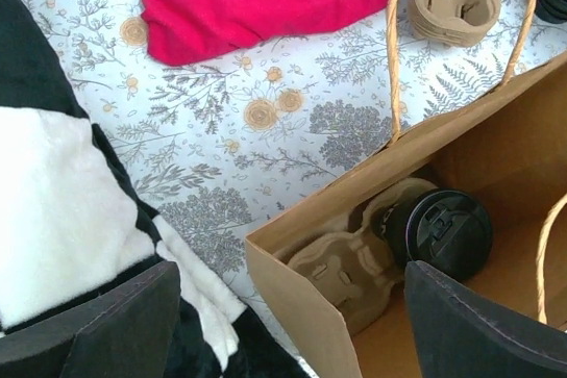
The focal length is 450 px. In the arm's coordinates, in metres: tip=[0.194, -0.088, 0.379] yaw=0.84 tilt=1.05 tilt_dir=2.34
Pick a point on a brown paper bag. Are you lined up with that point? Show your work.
Brown paper bag: pixel (551, 126)
Where the gripper would land if lowered vertically: (256, 281)
Error right in the picture ≈ 0.201 m
Error up in the picture ≈ 0.108 m
Picture right, in the arm's axes = (cos(yaw), sin(yaw)) = (cos(0.84), sin(0.84)) = (0.667, 0.745)
Picture up, in the arm's axes = (-sin(yaw), cos(yaw)) = (-0.745, 0.667)
Move = error right × picture right + error up × picture up = 0.201 × (0.667, 0.745) + 0.108 × (-0.745, 0.667) = (0.054, 0.222) m
New position = tip + move = (0.194, -0.088) + (0.054, 0.222) = (0.248, 0.134) m
Length of the move = √(0.054² + 0.222²) = 0.228 m
Lined up (within 0.02 m)? 0.228 ≥ 0.02, so no
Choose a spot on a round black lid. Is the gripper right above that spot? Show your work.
Round black lid: pixel (450, 225)
Where the gripper would land if lowered vertically: (256, 281)
Error right in the picture ≈ 0.173 m
Error up in the picture ≈ 0.051 m
Picture right, in the arm's axes = (cos(yaw), sin(yaw)) = (cos(0.84), sin(0.84)) = (0.667, 0.745)
Picture up, in the arm's axes = (-sin(yaw), cos(yaw)) = (-0.745, 0.667)
Move = error right × picture right + error up × picture up = 0.173 × (0.667, 0.745) + 0.051 × (-0.745, 0.667) = (0.077, 0.163) m
New position = tip + move = (0.194, -0.088) + (0.077, 0.163) = (0.271, 0.075) m
Length of the move = √(0.077² + 0.163²) = 0.180 m
Lined up (within 0.02 m)? 0.180 ≥ 0.02, so no
